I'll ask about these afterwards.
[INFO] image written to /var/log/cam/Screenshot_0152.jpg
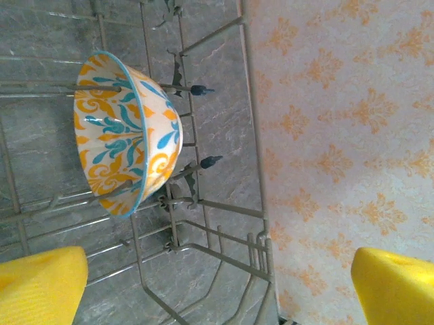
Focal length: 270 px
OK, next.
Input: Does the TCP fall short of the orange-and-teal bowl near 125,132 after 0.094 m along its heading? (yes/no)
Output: yes
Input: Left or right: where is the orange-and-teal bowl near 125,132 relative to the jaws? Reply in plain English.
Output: From what I can see, left.
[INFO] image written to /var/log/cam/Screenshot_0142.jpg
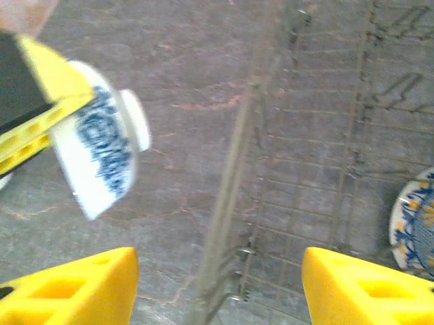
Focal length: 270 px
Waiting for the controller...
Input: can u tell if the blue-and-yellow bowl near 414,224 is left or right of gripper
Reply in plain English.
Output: Right, judging by the image.
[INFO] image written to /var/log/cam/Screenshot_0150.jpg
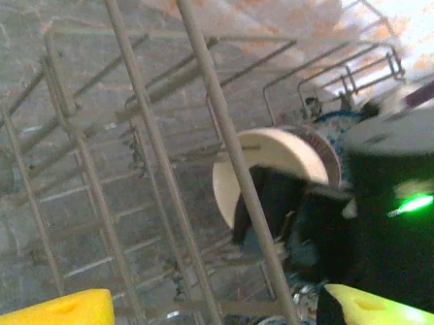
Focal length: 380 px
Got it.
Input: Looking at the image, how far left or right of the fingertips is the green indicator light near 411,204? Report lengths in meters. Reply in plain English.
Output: Probably 0.058 m right.
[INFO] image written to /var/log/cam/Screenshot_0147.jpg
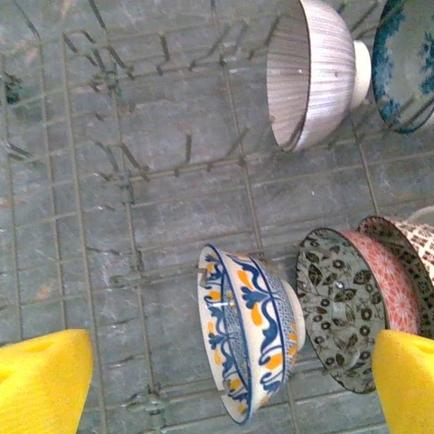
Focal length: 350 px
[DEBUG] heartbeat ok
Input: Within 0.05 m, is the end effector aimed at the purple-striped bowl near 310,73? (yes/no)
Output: no
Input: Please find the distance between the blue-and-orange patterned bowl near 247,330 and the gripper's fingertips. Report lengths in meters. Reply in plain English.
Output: approx 0.111 m
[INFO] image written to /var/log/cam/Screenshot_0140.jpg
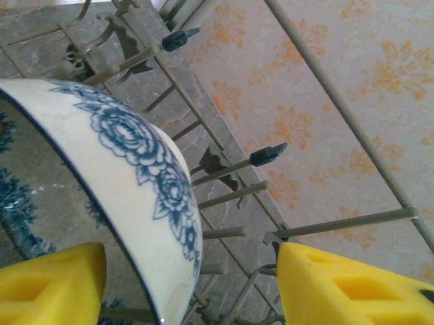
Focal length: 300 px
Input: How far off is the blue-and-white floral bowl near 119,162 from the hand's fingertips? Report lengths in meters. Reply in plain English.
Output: About 0.039 m.
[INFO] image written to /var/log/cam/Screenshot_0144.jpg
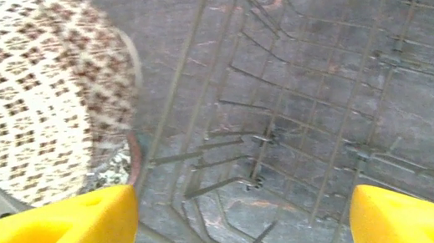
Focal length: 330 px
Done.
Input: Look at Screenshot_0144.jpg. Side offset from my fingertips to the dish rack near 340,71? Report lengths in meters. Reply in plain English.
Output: Close to 0.115 m right.
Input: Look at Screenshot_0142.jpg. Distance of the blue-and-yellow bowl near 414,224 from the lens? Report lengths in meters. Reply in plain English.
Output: The blue-and-yellow bowl near 414,224 sits about 0.294 m away.
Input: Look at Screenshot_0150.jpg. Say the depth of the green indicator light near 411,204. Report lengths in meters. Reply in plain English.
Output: I'd estimate 0.113 m.
